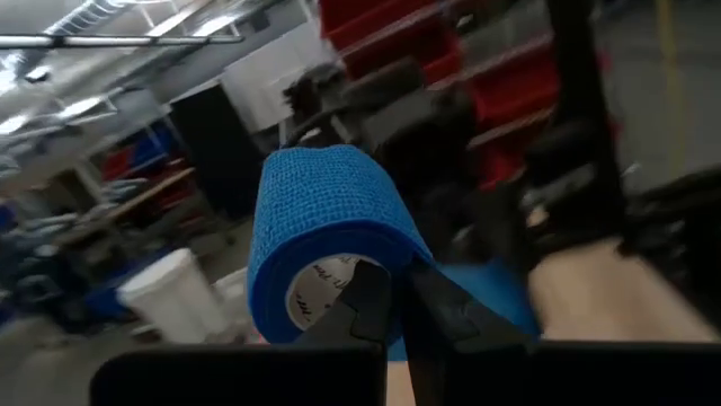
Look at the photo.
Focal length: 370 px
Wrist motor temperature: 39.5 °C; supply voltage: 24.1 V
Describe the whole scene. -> A dark gripper holds a roll of blue, textured wrap in what looks like a workshop or warehouse. The tilted, blurry background has red bins on racks, a white bin on the floor, and pipes and lights along the ceiling.
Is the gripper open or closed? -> Closed on something
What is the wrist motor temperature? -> 39.5 °C
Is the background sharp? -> No, it's blurry
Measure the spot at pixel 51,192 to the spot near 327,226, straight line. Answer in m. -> Approximately 5.75 m.
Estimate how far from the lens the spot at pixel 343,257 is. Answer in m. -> Approximately 0.09 m.
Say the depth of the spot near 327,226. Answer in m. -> Approximately 0.09 m.
